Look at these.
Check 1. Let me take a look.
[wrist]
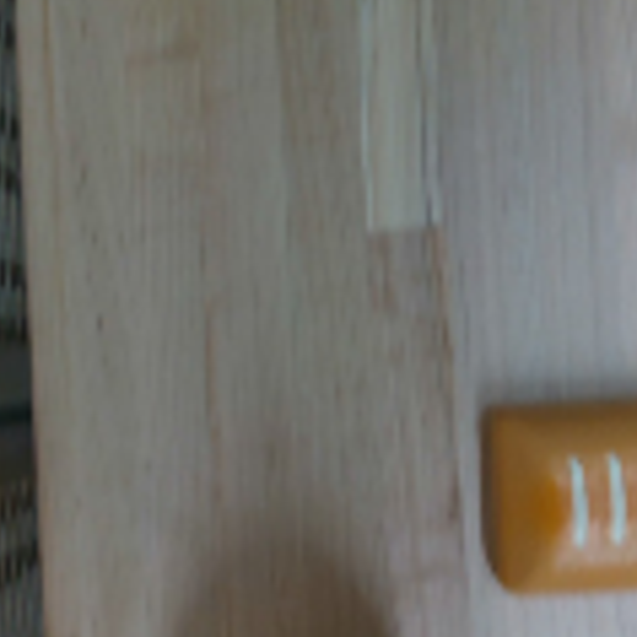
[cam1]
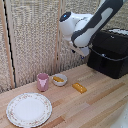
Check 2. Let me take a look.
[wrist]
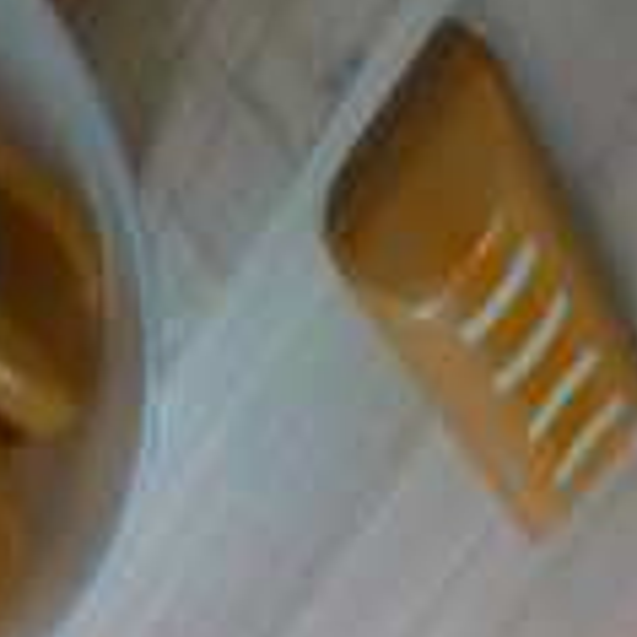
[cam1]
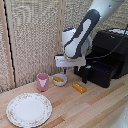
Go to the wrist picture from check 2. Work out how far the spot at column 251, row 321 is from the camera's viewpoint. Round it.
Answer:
7 in
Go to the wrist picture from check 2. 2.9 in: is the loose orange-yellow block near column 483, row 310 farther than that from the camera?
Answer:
yep
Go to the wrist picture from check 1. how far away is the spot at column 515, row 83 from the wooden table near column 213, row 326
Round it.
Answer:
6 in
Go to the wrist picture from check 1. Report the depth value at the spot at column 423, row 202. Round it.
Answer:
11 in
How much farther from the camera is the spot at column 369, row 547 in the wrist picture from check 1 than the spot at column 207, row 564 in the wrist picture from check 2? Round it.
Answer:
3 in
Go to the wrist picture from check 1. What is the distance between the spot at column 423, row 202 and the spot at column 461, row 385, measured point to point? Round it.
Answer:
2 in
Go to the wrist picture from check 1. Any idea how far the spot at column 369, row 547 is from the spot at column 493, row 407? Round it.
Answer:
3 in
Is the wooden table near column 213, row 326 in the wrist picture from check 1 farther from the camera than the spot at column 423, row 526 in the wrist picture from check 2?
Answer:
yep
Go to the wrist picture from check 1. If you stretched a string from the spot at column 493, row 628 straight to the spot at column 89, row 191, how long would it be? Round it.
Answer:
9 in
